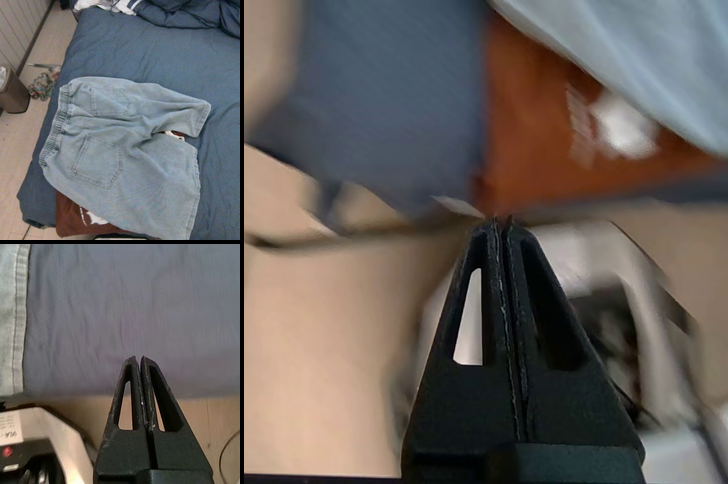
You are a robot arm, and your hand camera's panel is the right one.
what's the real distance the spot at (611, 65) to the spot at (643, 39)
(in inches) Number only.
1.3
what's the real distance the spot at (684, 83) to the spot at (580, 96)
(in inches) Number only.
3.3
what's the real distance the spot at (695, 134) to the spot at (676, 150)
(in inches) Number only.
0.8
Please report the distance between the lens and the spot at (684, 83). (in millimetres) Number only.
375
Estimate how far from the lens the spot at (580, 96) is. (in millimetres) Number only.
386
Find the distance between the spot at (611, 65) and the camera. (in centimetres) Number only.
34.6
